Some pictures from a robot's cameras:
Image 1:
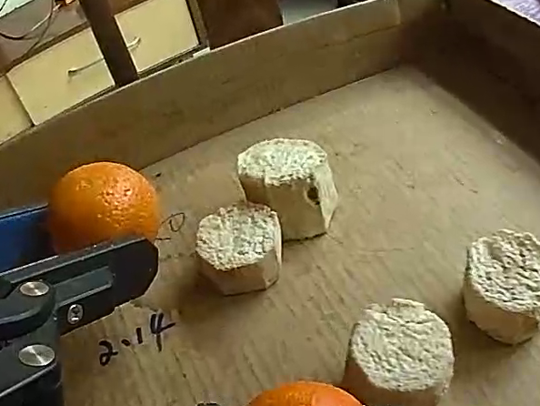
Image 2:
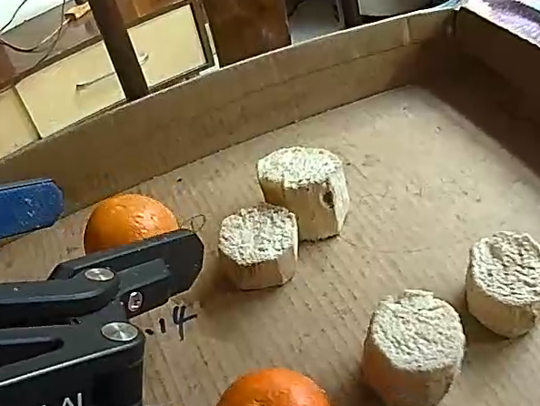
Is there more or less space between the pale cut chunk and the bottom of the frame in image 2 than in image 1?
less
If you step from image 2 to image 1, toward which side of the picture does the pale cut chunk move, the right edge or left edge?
left edge
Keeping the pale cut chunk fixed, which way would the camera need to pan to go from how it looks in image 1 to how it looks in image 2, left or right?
left
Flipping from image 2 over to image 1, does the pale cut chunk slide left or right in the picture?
left
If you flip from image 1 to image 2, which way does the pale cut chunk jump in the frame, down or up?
down
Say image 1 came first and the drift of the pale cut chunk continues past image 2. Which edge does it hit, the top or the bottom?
the bottom
